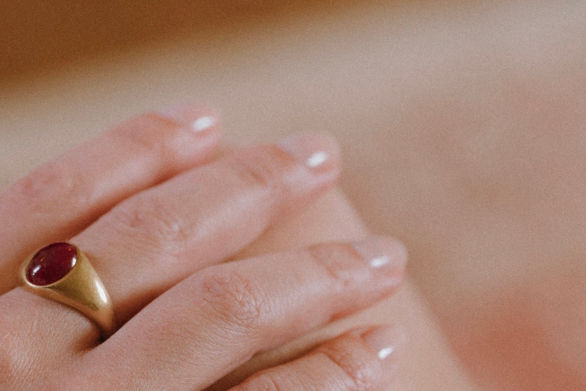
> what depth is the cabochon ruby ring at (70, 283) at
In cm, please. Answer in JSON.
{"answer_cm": 34}
